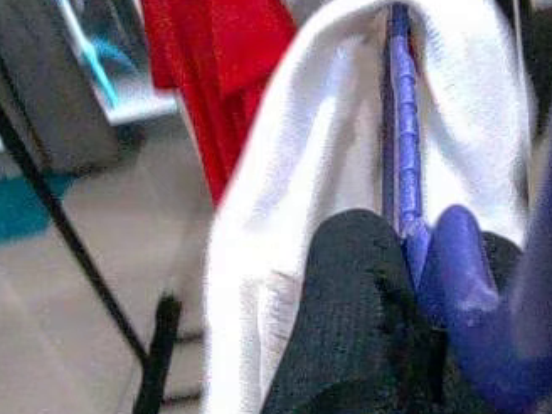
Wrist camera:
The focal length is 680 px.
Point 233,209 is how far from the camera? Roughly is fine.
13 cm.
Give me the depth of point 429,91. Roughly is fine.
13 cm.
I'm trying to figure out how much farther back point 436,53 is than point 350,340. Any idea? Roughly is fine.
6 cm.
